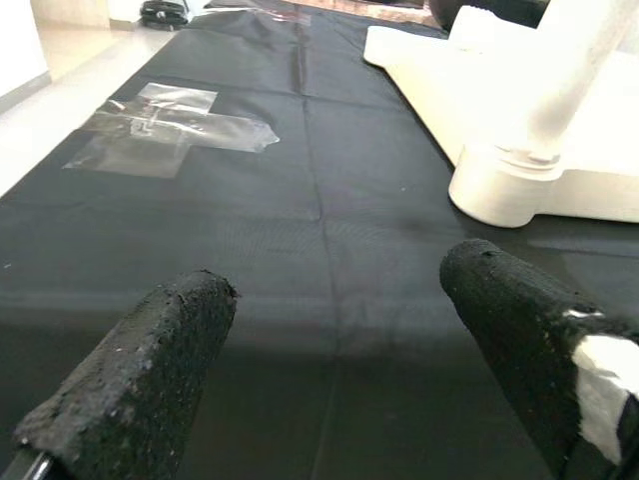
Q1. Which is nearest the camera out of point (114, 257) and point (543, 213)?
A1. Point (114, 257).

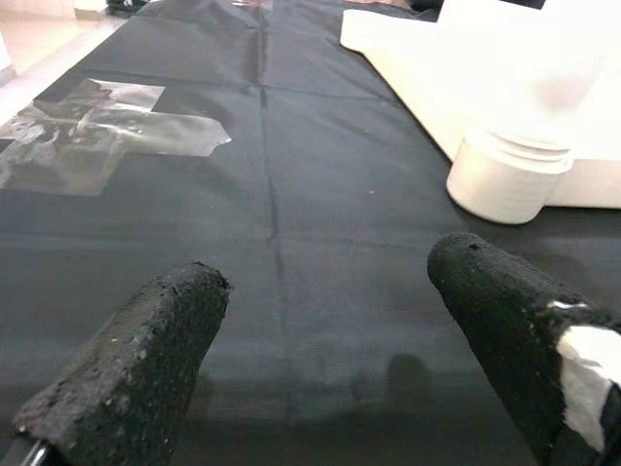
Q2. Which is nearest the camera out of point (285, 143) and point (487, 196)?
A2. Point (487, 196).

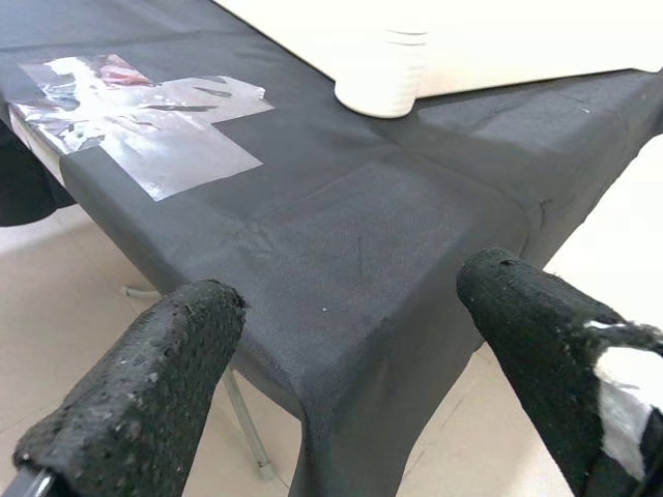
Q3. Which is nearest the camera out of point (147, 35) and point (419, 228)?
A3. Point (419, 228).

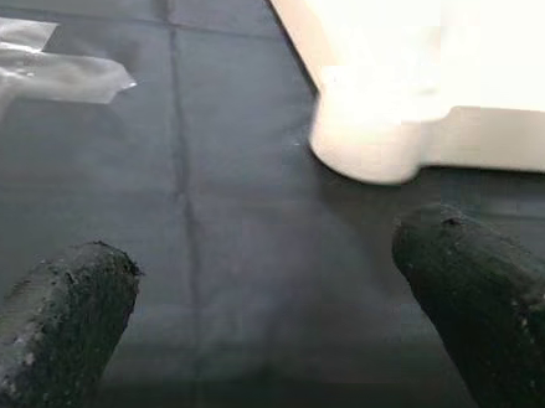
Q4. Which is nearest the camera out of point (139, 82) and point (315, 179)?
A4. Point (315, 179).

